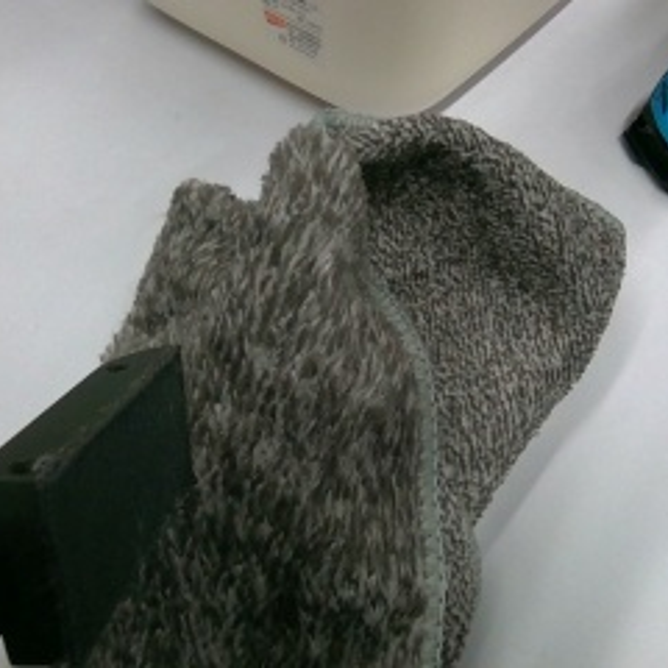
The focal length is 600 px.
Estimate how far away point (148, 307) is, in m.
0.163
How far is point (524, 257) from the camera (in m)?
0.171
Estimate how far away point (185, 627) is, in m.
0.106
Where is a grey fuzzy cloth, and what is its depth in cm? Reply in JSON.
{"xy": [463, 268], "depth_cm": 18.0}
